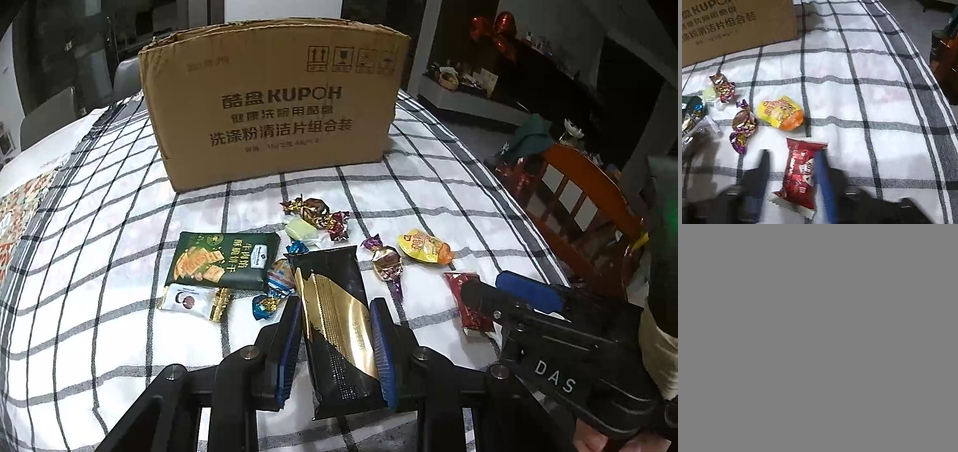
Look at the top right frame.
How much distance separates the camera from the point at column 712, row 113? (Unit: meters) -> 0.190 m
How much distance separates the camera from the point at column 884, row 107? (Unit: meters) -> 0.178 m
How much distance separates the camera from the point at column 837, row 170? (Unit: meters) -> 0.099 m
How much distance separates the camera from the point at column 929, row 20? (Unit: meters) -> 1.594 m
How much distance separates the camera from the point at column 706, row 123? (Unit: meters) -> 0.178 m
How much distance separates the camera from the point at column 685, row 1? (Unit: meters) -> 0.159 m
